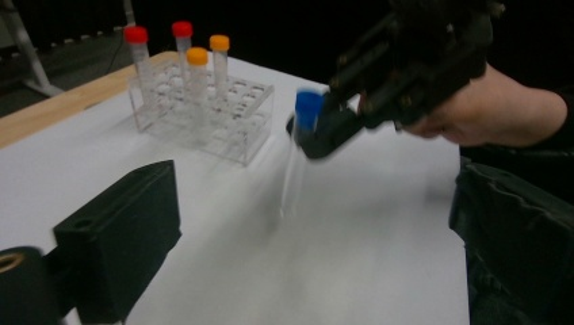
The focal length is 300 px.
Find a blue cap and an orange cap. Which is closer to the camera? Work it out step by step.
Blue cap: pixel (309, 98), depth ≈ 17.7 cm
Orange cap: pixel (218, 39), depth ≈ 33.2 cm
Comparison: 17.7 < 33.2
Closer to the camera: blue cap
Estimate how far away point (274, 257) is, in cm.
26.6
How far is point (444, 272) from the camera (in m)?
0.271
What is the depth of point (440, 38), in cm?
18.0
